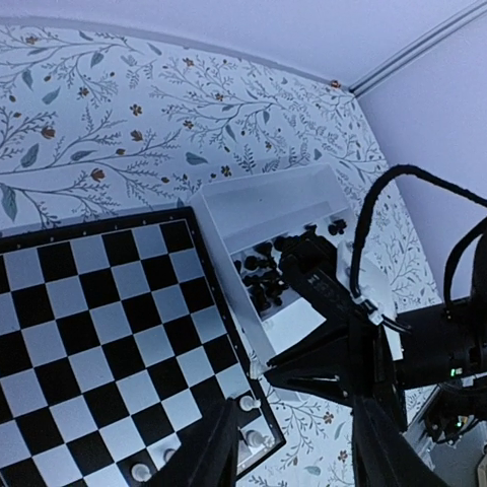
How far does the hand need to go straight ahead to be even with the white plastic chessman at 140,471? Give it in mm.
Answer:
56 mm
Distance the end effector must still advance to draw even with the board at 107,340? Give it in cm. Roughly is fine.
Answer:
13 cm
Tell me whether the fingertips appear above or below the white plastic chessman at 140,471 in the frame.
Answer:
Above
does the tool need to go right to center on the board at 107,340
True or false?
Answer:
False
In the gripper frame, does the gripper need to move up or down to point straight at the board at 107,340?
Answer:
Down
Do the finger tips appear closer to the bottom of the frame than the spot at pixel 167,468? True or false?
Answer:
False
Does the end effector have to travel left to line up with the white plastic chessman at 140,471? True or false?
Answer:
True
